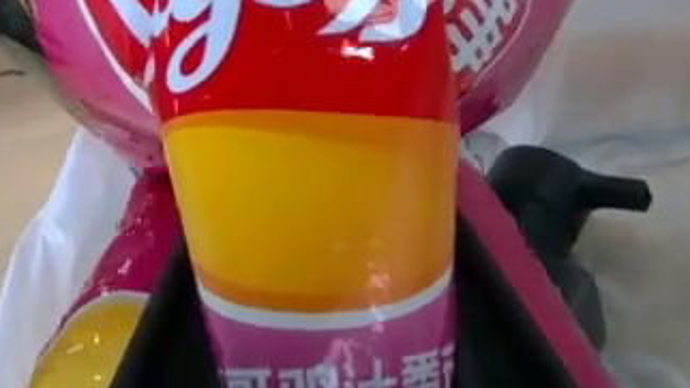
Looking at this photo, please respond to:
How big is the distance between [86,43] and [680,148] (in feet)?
0.51

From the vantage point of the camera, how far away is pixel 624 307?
18.7 centimetres

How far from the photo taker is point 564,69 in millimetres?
211

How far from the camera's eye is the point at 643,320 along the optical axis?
0.18 metres

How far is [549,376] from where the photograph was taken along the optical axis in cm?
8.0

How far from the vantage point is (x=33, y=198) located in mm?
359

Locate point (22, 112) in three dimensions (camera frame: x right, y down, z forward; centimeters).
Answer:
(-20.6, -5.2, 42.8)

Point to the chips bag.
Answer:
[324,209]

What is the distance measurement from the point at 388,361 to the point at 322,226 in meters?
0.01

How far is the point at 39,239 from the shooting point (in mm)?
208

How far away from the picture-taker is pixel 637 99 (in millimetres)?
195

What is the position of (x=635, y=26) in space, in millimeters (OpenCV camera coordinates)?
(75, -44, 195)

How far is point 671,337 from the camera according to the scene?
179 millimetres
